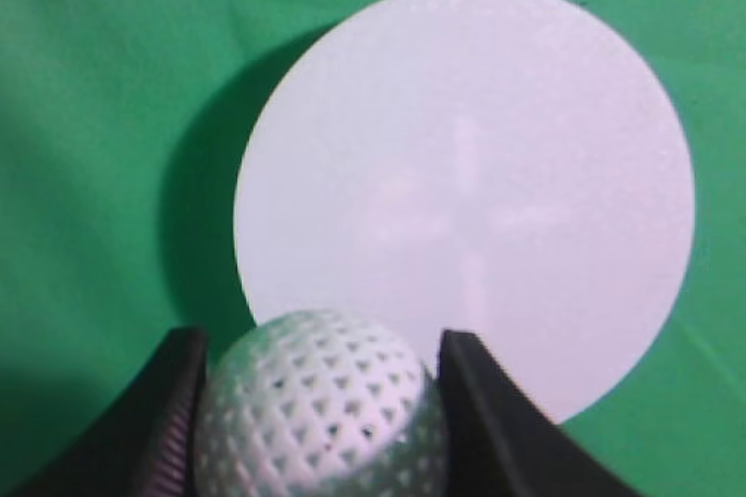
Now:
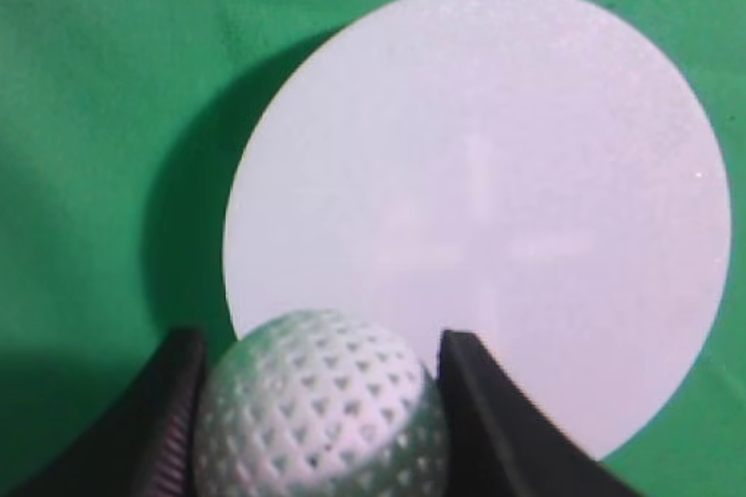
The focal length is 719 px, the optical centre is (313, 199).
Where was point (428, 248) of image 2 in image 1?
[419, 220]
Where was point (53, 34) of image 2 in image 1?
[81, 28]
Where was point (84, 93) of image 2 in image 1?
[108, 81]
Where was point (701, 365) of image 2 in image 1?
[669, 329]
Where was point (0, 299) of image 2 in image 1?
[29, 269]
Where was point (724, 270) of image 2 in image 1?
[688, 241]
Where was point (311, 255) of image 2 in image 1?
[313, 226]
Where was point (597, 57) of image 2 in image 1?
[570, 48]
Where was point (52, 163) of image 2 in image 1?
[78, 144]
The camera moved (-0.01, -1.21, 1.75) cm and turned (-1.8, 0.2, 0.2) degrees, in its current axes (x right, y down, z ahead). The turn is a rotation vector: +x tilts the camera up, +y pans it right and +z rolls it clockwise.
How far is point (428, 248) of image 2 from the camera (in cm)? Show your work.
In image 1: (419, 220)
Lens distortion: small
With the camera's turn undone = (419, 220) rotated by (1.8, -0.2, -0.2) degrees = (416, 197)
Parallax in y = 197 − 248 = -51 px
Pixels from centre = 197 − 199 = -2 px
Depth = (focal length × move down − pixels from centre × move ahead) / parallax = (719 × (-1.21) − (-2) × 1.75) / (-51) = (-869.99 − (-3.5)) / (-51) = -866.49 / (-51) = 17.0 cm
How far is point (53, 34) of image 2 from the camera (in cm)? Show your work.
In image 1: (81, 28)
Lens distortion: small
With the camera's turn undone = (81, 28) rotated by (1.8, -0.2, -0.2) degrees = (76, 5)
Parallax in y = 5 − 34 = -29 px
Pixels from centre = 5 − 199 = -194 px
Depth = (focal length × move down − pixels from centre × move ahead) / parallax = (719 × (-1.21) − (-194) × 1.75) / (-29) = (-869.99 − (-339.5)) / (-29) = -530.49 / (-29) = 18.3 cm
